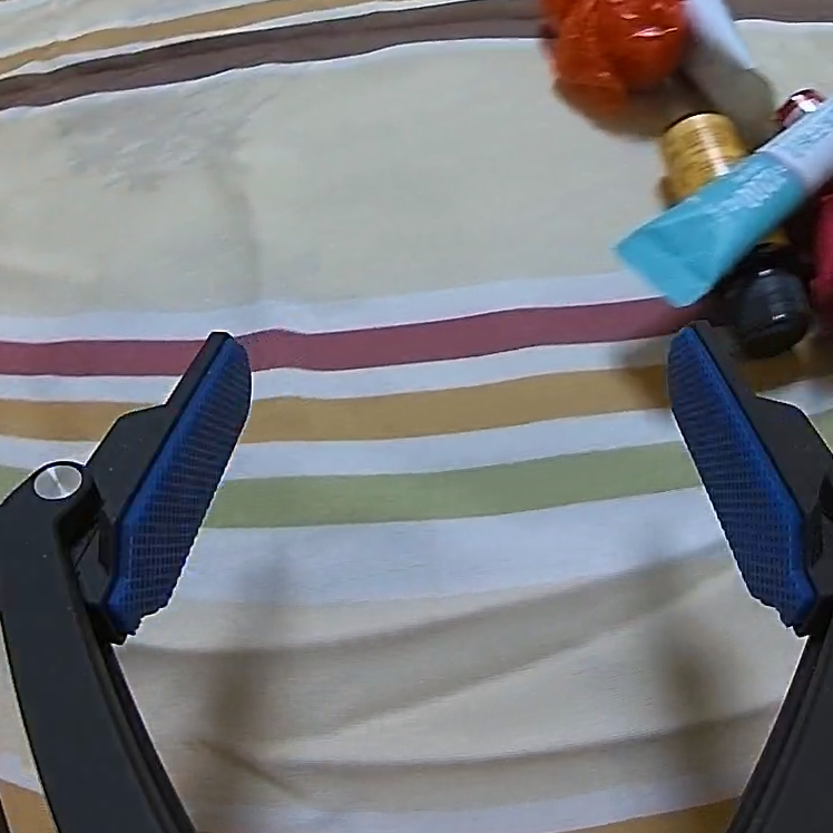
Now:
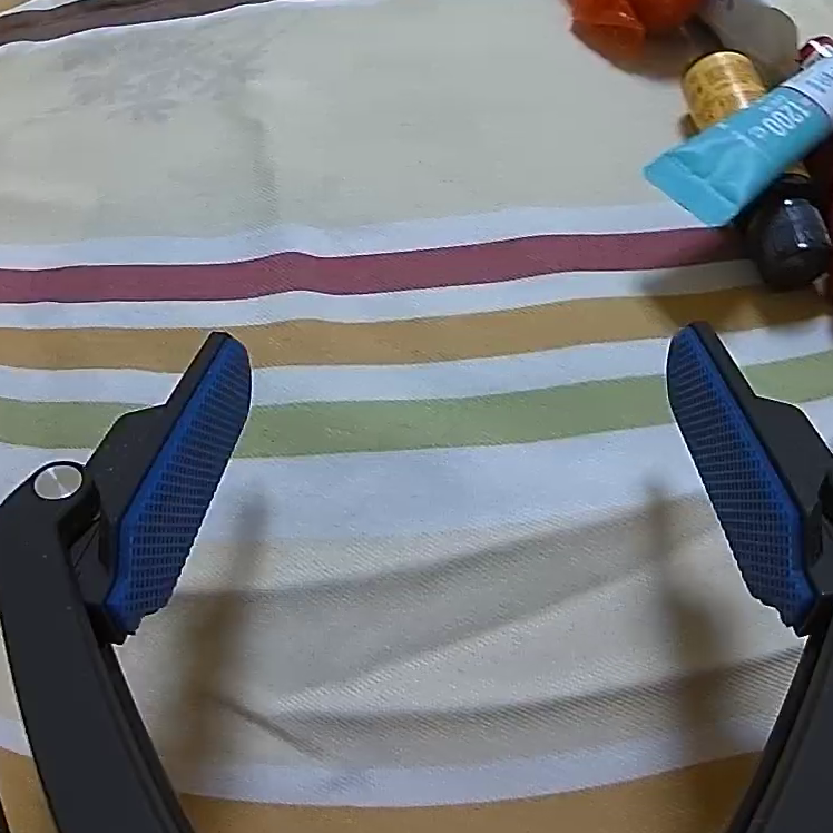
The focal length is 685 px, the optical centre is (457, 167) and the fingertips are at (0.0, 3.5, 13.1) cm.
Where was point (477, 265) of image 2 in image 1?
[453, 340]
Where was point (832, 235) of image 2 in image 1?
[811, 300]
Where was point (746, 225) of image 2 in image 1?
[723, 294]
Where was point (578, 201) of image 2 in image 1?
[553, 271]
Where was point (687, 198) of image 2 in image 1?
[659, 278]
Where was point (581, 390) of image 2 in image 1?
[551, 463]
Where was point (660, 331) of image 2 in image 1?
[633, 403]
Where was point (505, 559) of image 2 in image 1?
[474, 625]
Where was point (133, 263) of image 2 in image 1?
[127, 338]
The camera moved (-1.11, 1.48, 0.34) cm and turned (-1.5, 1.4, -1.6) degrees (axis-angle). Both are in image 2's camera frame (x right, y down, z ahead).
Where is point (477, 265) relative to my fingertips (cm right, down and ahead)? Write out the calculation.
Match in image 1: (453, 340)
Lens distortion: small
With the camera's turn undone = (453, 340) rotated by (1.5, -1.4, 1.6) degrees = (432, 321)
Parallax in y = 321 - 265 = 56 px
Pixels from centre = 321 - 167 = 154 px
Depth = (focal length · move down - pixels from centre · move ahead) / parallax = (685 · 1.48 - 154 · 0.34) / 56 = (1013.8 - 52.36) / 56 = 961.44 / 56 = 17.2 cm
Right of the camera = (x - centre x) · depth / focal length = (477 - 457) · 17.2 / 685 = 0.5 cm
Down from the camera = (y - centre y) · depth / focal length = (265 - 167) · 17.2 / 685 = 2.5 cm
From the fingertips = (right, down, depth) - fingertips = (0.5, 2.5, 17.2) - (0.0, 3.5, 13.1) = (0.5, -1.0, 4.1) cm
Would closing now pinch that exact spot? no
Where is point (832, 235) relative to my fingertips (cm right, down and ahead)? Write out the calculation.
Match in image 1: (811, 300)
Lens distortion: too large to triangulate
Depth by eye ≈ 14.9 cm
Right of the camera ≈ 9.2 cm
Down from the camera ≈ 1.7 cm
From the fingertips = (right, down, depth) - fingertips = (9.2, 1.7, 14.9) - (0.0, 3.5, 13.1) = (9.2, -1.8, 1.8) cm
Would closing now pinch that exact spot? no
